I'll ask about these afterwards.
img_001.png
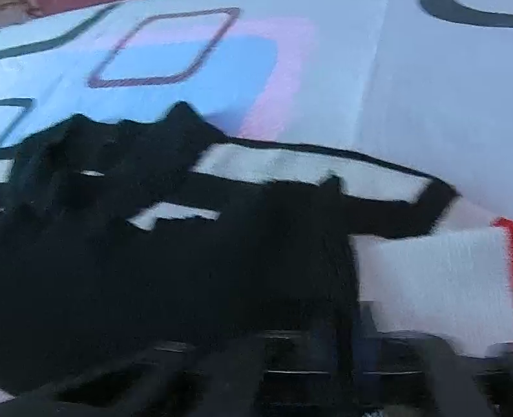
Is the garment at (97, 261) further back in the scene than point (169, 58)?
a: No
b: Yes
a
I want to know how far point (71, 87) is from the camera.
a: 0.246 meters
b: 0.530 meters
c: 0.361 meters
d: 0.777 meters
c
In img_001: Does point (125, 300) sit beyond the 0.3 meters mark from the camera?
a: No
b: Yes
a
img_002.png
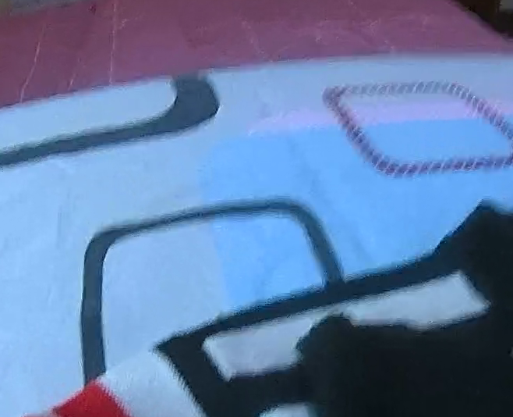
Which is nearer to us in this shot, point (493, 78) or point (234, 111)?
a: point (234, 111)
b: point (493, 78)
a
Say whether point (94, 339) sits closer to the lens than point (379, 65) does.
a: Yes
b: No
a
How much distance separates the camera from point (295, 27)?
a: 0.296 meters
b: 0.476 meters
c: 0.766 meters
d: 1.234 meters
d
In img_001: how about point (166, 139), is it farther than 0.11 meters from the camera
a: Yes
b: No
a
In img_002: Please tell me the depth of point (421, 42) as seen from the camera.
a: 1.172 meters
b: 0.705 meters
a
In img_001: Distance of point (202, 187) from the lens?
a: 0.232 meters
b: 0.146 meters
a
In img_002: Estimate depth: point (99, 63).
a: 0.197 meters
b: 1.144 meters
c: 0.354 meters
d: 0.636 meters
b
